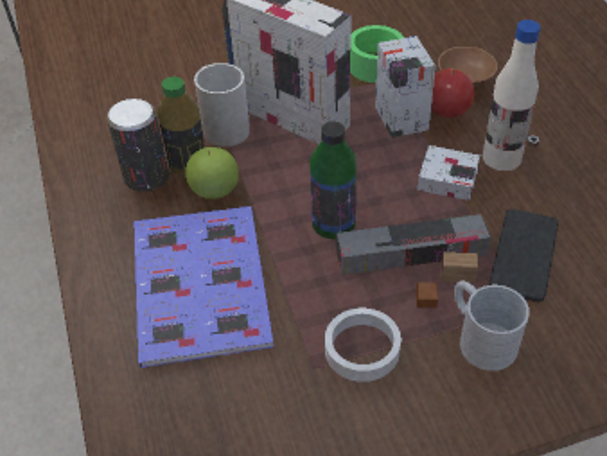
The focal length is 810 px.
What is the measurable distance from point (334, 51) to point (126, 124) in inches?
11.91

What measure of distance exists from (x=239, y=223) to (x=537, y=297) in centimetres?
41.8

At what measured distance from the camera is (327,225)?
43.49 inches

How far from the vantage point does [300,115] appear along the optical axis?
1.24 m

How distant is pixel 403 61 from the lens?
3.908 feet

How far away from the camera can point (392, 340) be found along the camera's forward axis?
0.99m

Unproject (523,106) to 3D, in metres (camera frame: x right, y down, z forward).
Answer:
(0.308, -0.170, 1.120)

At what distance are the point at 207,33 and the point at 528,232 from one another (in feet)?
2.29

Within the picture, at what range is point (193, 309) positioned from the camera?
1035mm

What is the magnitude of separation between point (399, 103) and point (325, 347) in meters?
0.43

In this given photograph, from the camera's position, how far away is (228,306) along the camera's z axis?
103.7 cm

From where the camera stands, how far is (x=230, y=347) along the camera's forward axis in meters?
0.99

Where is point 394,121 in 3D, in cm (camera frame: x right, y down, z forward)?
(13.9, -16.3, 124.1)

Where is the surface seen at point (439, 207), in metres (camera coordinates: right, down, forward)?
(0.196, -0.030, 1.159)

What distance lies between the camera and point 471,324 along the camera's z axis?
931 mm

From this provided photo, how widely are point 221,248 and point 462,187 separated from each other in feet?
1.16

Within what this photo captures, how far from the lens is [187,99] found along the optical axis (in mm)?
1145
